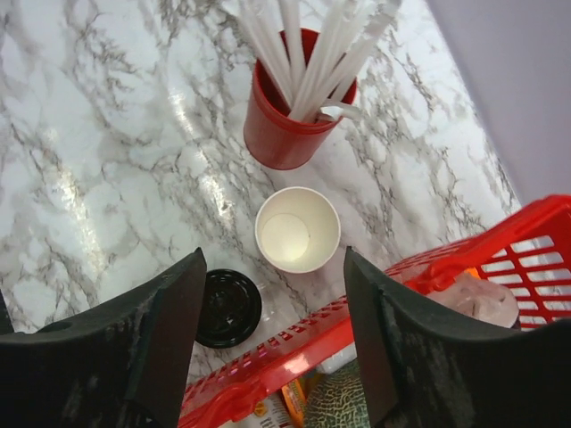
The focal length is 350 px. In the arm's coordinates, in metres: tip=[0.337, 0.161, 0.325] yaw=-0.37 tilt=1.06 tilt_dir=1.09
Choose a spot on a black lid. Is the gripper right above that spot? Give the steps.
Black lid: at (230, 312)
Where the gripper would land: (234, 273)
Offset right in the image ≈ -0.004 m
Offset up in the image ≈ -0.045 m
Image right, in the arm's axes = (cos(yaw), sin(yaw)) = (cos(-0.37), sin(-0.37)) = (0.932, -0.362)
Image up, in the arm's axes = (-sin(yaw), cos(yaw)) = (0.362, 0.932)
Move = offset right × image right + offset up × image up = -0.004 × (0.932, -0.362) + (-0.045) × (0.362, 0.932) = (-0.020, -0.040) m
New position = tip + move = (0.337, 0.161) + (-0.020, -0.040) = (0.317, 0.121) m
Distance to move = √((-0.020)² + (-0.040)²) = 0.045 m
Lined up (within 0.02 m)? 0.045 ≥ 0.02, so no
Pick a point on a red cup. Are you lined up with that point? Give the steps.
Red cup: at (282, 143)
Where the gripper would land: (234, 273)
Offset right in the image ≈ 0.046 m
Offset up in the image ≈ 0.142 m
Image right, in the arm's axes = (cos(yaw), sin(yaw)) = (cos(-0.37), sin(-0.37)) = (0.932, -0.362)
Image up, in the arm's axes = (-sin(yaw), cos(yaw)) = (0.362, 0.932)
Move = offset right × image right + offset up × image up = 0.046 × (0.932, -0.362) + 0.142 × (0.362, 0.932) = (0.094, 0.116) m
New position = tip + move = (0.337, 0.161) + (0.094, 0.116) = (0.431, 0.277) m
Distance to move = √(0.094² + 0.116²) = 0.149 m
Lined up (within 0.02 m)? 0.149 ≥ 0.02, so no
